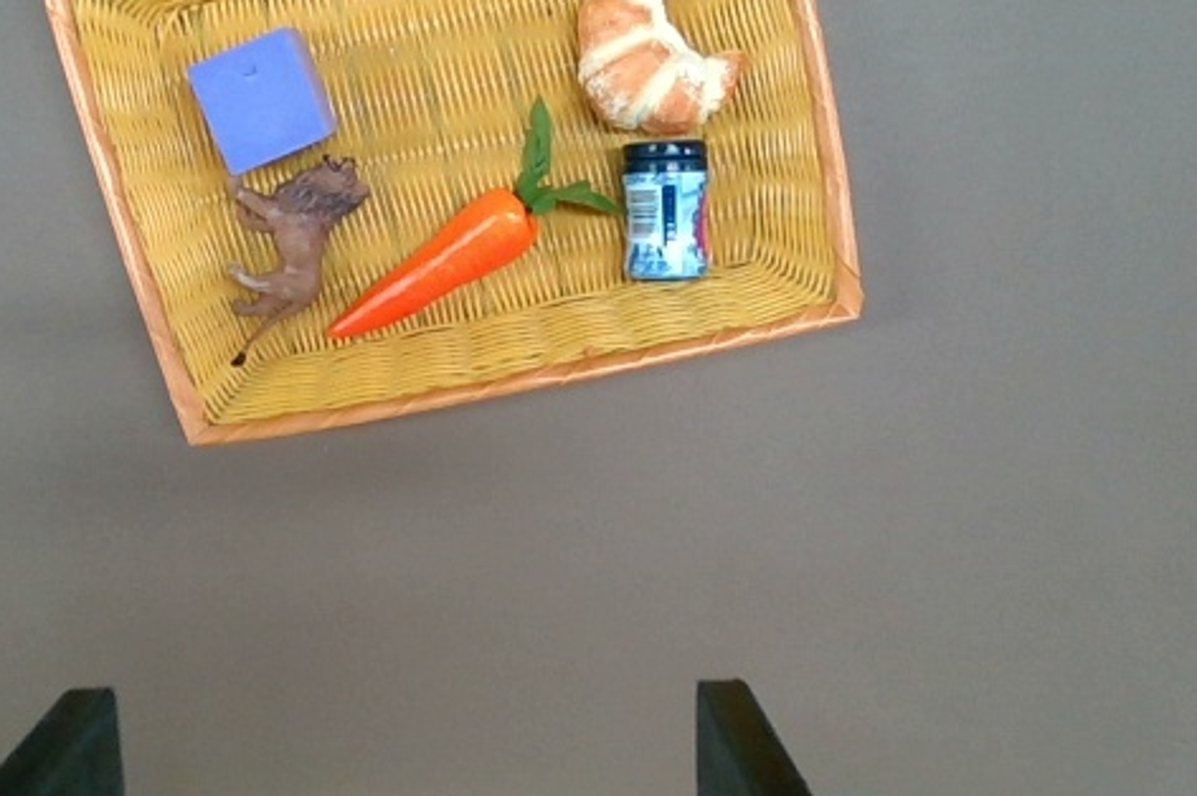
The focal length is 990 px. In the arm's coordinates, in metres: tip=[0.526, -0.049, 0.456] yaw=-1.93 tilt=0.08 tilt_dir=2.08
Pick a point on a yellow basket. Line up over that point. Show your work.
Yellow basket: at (140, 237)
Where the gripper would land: (488, 315)
Error right in the image ≈ -0.186 m
Error up in the image ≈ 0.053 m
Image right, in the arm's axes = (cos(yaw), sin(yaw)) = (cos(-1.93), sin(-1.93)) = (-0.352, -0.936)
Image up, in the arm's axes = (-sin(yaw), cos(yaw)) = (0.936, -0.352)
Move = error right * image right + error up * image up = -0.186 * (-0.352, -0.936) + 0.053 * (0.936, -0.352) = (0.115, 0.155) m
Goal = tip + move = (0.526, -0.049) + (0.115, 0.155) = (0.641, 0.106) m
Length of the move = sqrt(0.115^2 + 0.155^2) = 0.193 m
Lined up to begin with (within 0.02 m)? 0.193 >= 0.02, so no
